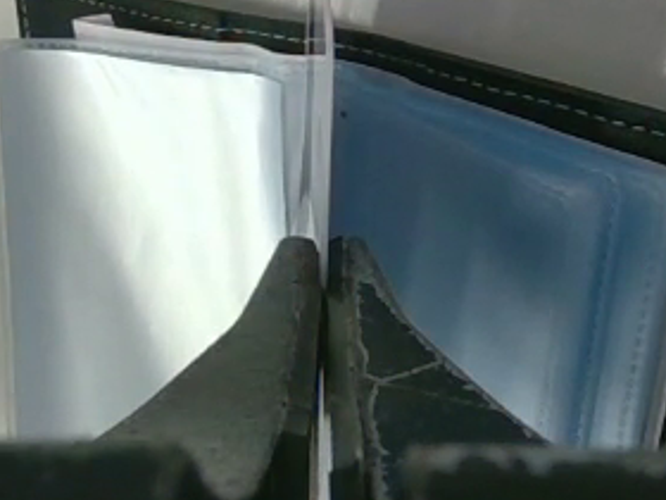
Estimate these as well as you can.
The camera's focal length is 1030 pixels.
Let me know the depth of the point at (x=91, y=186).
roughly 22.0 cm

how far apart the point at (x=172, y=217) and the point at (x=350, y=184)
roughly 4.5 cm

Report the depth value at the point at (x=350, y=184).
roughly 18.3 cm

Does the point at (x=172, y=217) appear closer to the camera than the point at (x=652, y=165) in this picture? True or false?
false

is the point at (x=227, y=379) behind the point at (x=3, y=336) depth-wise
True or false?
false

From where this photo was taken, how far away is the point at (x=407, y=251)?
roughly 18.0 cm

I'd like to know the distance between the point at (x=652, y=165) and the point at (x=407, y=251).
roughly 4.9 cm

